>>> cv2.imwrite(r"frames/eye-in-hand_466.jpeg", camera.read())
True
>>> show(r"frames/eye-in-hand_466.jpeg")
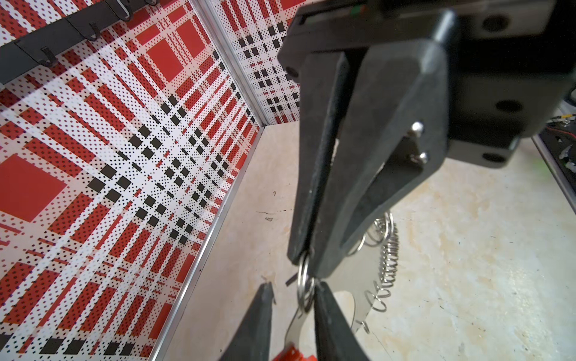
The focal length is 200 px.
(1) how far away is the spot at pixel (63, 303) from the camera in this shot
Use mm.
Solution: 341
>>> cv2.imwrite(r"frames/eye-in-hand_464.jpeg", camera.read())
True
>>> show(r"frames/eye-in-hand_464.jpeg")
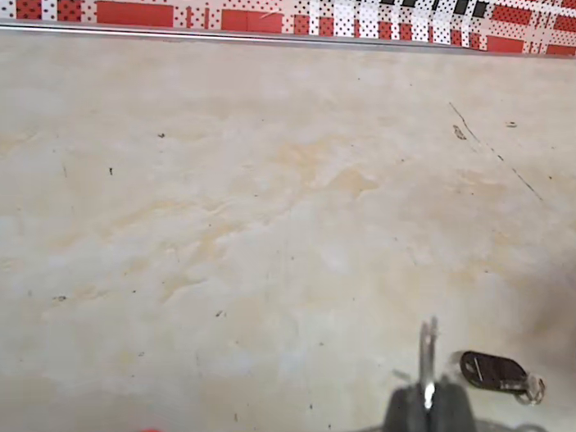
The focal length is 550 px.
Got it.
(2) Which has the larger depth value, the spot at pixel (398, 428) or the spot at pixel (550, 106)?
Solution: spot at pixel (550, 106)
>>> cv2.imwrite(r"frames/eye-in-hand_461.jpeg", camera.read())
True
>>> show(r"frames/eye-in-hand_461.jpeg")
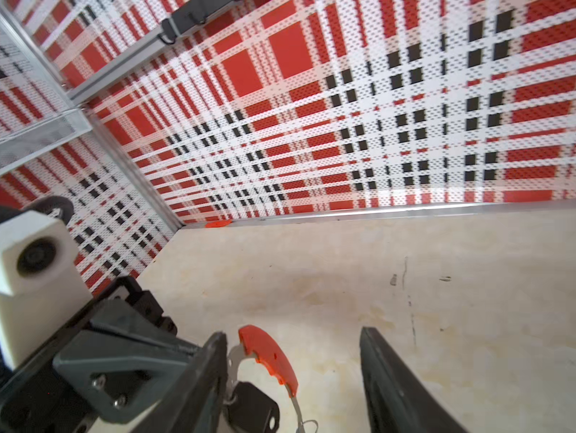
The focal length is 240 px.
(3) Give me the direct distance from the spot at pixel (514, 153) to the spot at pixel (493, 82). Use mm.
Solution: 130
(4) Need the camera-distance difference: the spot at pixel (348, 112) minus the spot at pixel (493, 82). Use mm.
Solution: 110
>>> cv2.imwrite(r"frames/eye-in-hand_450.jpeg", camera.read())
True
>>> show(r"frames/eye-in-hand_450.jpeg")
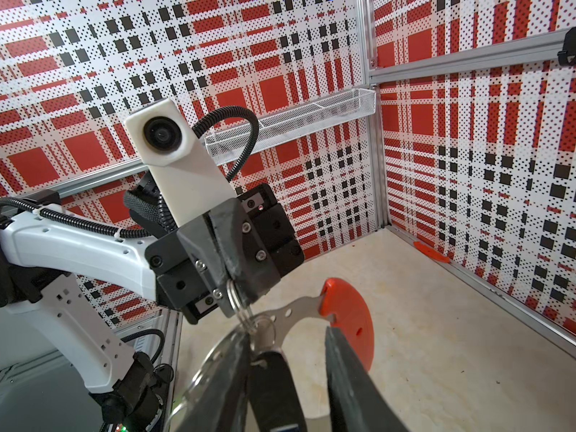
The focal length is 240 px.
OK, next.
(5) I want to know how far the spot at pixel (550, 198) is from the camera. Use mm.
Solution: 423
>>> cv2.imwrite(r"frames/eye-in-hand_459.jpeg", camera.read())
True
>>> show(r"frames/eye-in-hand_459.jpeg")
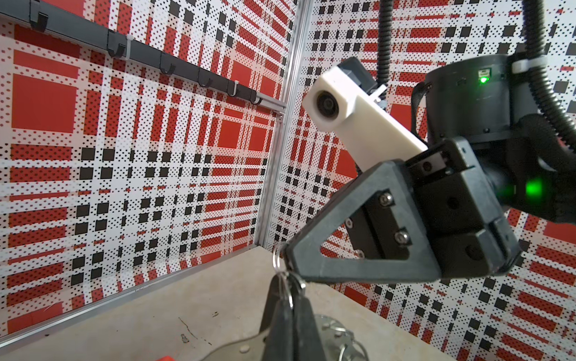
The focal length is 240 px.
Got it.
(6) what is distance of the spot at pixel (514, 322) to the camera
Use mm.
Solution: 515
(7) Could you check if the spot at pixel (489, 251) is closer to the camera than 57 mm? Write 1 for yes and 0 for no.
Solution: 0
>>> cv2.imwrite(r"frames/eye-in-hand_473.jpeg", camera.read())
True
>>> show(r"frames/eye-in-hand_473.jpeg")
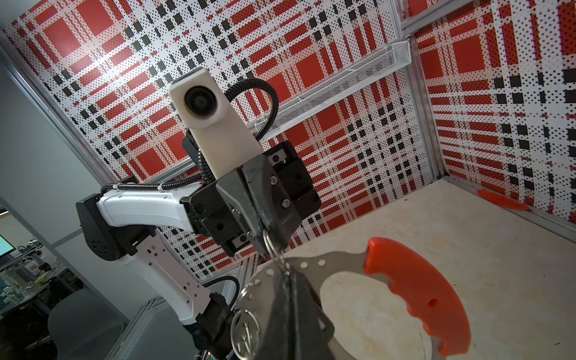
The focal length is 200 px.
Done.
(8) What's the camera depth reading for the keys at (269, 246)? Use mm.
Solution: 104
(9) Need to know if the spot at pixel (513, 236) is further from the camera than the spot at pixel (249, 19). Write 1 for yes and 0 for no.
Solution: 0
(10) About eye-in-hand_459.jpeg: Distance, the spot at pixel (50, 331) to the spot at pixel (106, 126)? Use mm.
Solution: 335
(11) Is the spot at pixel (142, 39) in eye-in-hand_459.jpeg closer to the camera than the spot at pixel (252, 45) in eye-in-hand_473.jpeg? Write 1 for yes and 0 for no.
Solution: 1
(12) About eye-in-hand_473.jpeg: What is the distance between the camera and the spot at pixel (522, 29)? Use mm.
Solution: 354
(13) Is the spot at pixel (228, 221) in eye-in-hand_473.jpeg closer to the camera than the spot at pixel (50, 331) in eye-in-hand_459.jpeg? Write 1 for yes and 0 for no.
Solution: 1
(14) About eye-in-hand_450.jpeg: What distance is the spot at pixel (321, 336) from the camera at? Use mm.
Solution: 561
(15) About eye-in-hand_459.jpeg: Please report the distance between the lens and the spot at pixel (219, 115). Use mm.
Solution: 616
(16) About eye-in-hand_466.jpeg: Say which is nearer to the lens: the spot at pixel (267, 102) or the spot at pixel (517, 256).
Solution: spot at pixel (517, 256)
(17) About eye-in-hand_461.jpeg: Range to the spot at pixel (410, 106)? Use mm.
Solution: 428
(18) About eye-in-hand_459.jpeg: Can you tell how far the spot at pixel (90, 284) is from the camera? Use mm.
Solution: 499
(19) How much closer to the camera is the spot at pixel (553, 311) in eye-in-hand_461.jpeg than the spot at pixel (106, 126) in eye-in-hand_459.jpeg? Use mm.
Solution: 139
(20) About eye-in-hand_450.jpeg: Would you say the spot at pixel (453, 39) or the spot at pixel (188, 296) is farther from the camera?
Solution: spot at pixel (453, 39)
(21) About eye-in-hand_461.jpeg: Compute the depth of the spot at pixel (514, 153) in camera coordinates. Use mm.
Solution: 414
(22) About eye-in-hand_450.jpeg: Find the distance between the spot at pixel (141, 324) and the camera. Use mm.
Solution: 757
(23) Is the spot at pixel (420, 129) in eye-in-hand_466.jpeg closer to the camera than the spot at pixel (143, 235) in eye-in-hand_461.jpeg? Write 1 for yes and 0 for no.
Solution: 1
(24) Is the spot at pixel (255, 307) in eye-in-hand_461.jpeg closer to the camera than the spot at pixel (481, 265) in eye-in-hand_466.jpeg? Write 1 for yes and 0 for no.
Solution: 0
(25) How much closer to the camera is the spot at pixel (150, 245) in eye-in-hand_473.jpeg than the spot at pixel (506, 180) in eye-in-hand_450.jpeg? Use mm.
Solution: 74
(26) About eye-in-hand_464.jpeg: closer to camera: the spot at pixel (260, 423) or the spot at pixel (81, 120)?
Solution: spot at pixel (260, 423)
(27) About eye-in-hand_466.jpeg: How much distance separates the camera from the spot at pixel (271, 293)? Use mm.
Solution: 91
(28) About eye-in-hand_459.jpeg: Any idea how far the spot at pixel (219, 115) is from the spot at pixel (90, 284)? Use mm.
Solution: 439
